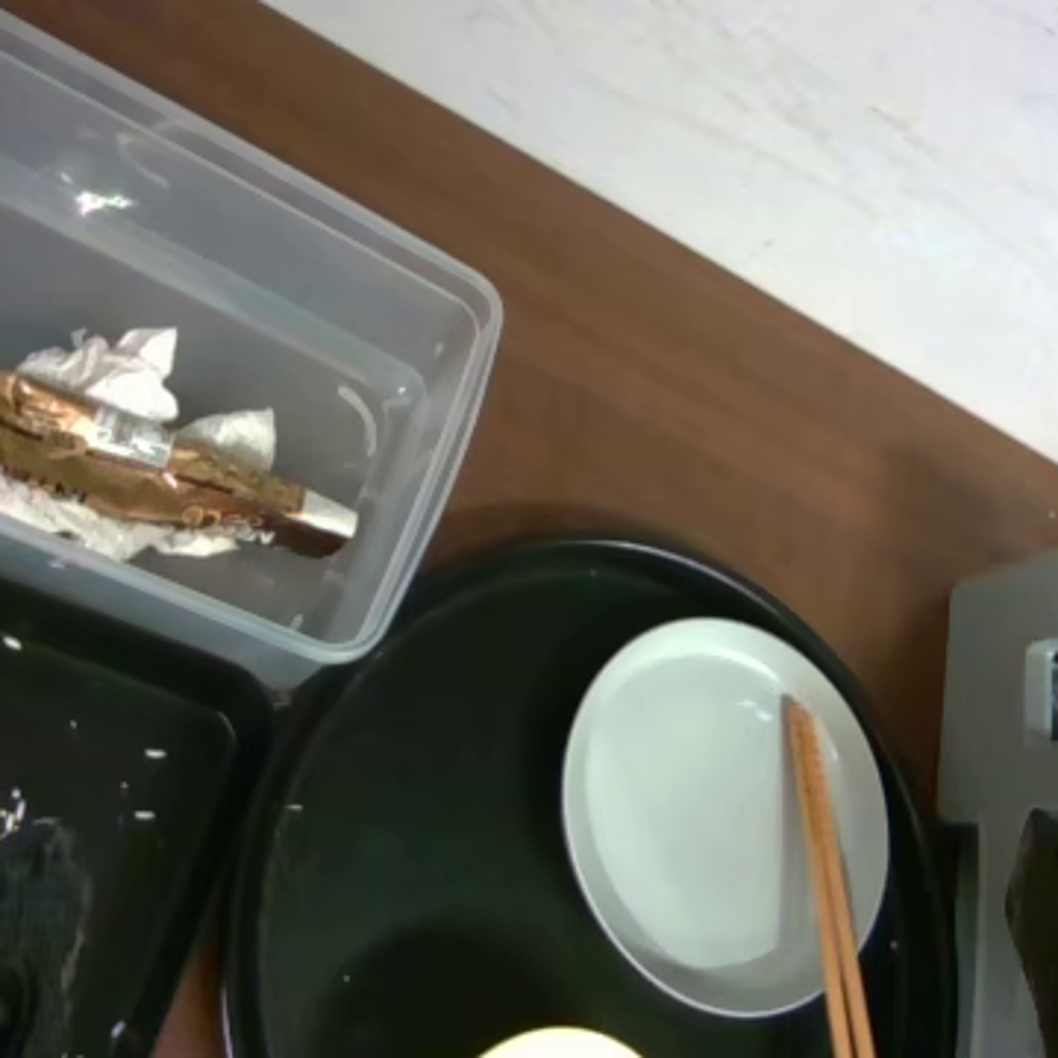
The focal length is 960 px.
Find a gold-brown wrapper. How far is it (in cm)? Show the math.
Pixel: (63, 442)
Opposite edges: (109, 511), (143, 417)
Span in pixels = √((143 - 109)² + (511 - 417)²) = 100 px
True span ≈ 4.0 cm
Depth = focal length × true span / span in pixels = 960 × 4.0 / 100 = 38.4 cm
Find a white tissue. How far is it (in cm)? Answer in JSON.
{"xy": [107, 371], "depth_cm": 38.1}
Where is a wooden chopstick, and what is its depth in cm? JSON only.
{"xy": [812, 780], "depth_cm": 49.9}
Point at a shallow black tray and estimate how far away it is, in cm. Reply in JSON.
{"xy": [421, 944], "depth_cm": 40.6}
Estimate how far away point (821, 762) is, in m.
0.507
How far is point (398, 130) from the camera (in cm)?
56.6
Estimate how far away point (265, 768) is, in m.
0.391
